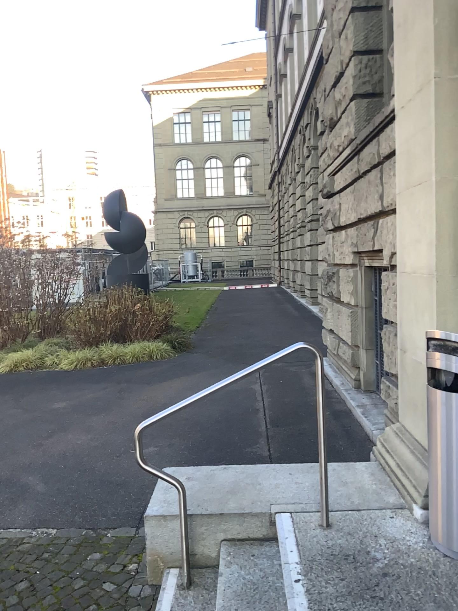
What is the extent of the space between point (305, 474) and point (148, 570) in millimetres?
1085

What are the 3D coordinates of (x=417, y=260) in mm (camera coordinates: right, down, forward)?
(1088, -222, 2904)

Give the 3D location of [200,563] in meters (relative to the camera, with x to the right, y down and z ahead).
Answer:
(-0.15, 1.45, 2.77)

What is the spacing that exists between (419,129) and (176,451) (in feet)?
11.7

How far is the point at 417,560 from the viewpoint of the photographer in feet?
7.46

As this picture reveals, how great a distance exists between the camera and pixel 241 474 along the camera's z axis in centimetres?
320

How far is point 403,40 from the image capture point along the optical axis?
124 inches

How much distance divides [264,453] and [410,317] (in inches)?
87.2

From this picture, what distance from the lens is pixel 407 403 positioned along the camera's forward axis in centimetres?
304

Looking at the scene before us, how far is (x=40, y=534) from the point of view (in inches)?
135

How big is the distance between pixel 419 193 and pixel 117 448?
361 cm

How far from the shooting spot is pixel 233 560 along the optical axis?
102 inches

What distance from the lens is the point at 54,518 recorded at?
364 cm

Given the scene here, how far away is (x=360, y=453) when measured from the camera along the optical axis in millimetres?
4531

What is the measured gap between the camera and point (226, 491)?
9.86 feet

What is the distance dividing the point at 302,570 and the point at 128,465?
2.53m

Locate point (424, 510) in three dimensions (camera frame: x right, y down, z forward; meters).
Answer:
(1.03, 1.11, 2.66)
